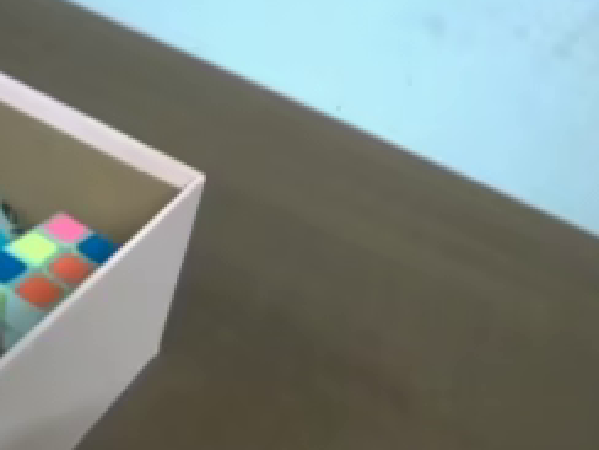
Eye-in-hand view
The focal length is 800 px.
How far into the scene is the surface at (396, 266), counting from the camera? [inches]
19.8 in
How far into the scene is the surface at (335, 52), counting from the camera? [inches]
24.4 in
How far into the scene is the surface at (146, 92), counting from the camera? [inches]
22.9 in
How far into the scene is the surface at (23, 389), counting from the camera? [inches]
9.3 in
